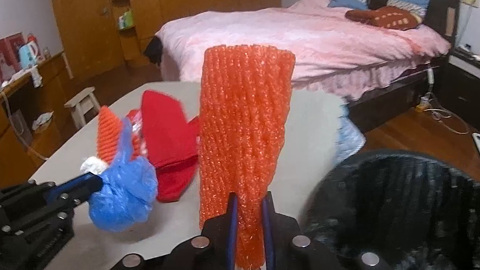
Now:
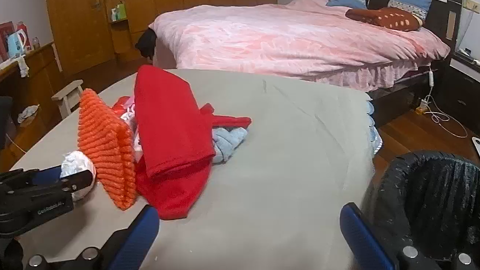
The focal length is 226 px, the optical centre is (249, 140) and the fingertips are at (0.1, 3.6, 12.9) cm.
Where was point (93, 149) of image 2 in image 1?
[110, 153]
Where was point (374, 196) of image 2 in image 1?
[317, 188]
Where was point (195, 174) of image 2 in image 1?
[186, 169]
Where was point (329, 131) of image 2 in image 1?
[296, 134]
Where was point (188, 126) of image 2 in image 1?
[179, 135]
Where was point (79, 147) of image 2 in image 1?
[98, 152]
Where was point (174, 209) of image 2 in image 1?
[169, 194]
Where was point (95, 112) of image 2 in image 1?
[111, 125]
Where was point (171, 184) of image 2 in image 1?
[167, 176]
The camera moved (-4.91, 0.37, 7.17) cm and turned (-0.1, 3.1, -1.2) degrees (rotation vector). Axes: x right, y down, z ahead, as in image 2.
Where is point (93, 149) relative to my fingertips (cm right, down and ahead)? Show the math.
Same point in image 1: (110, 153)
Lens distortion: too large to triangulate
Estimated depth ≈ 21.2 cm
Right of the camera ≈ -17.7 cm
Down from the camera ≈ 1.0 cm
From the fingertips = (right, down, depth) - fingertips = (-17.7, 1.0, 21.2) - (0.1, 3.6, 12.9) = (-17.8, -2.6, 8.3) cm
If I closed now, would that point be between the fingertips? no
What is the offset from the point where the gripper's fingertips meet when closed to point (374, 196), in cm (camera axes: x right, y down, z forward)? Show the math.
Same point in image 1: (317, 188)
Lens distortion: too large to triangulate
Estimated depth ≈ 17.7 cm
Right of the camera ≈ 11.3 cm
Down from the camera ≈ 5.0 cm
From the fingertips = (right, down, depth) - fingertips = (11.3, 5.0, 17.7) - (0.1, 3.6, 12.9) = (11.2, 1.4, 4.8) cm
If I closed now, would that point be between the fingertips? no
